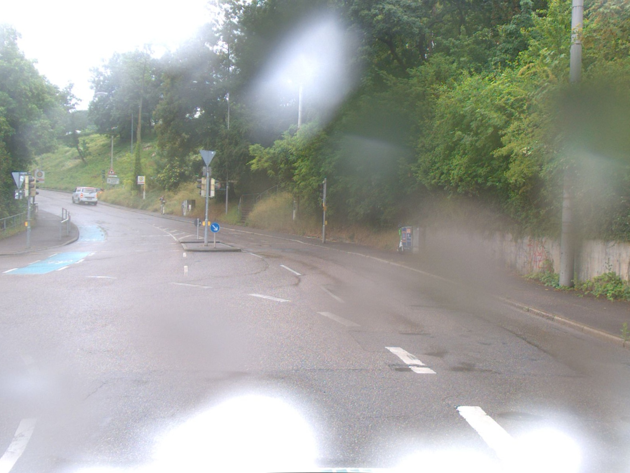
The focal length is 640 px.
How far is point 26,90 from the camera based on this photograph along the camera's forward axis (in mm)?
35805

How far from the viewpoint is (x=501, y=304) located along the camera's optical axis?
41.9ft

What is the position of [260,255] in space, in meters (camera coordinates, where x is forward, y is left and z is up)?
(25.53, 2.17, -0.71)

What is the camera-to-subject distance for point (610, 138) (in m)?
11.8

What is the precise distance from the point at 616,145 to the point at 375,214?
2094 centimetres

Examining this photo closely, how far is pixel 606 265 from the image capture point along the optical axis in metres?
14.3

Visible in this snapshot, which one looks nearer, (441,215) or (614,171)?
(614,171)

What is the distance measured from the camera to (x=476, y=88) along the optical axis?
1996 centimetres

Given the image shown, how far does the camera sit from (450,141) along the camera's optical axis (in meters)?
20.4

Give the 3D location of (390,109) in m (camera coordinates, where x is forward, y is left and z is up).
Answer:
(27.01, -3.23, 5.15)

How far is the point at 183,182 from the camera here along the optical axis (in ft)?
223

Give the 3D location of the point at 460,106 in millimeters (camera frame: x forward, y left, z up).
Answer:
(19467, -4475, 3805)

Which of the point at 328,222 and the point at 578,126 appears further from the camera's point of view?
the point at 328,222

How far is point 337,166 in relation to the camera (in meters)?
35.7

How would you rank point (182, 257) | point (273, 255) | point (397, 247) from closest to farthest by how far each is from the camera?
1. point (182, 257)
2. point (273, 255)
3. point (397, 247)

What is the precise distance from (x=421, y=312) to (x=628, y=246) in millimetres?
5138

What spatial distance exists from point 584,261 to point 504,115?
5373 millimetres

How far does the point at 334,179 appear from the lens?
35359 mm

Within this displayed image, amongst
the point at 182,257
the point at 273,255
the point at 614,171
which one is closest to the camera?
the point at 614,171

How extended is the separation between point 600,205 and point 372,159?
11.9 meters

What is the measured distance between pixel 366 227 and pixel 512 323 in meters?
23.5

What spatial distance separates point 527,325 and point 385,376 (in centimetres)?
460

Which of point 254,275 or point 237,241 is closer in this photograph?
point 254,275
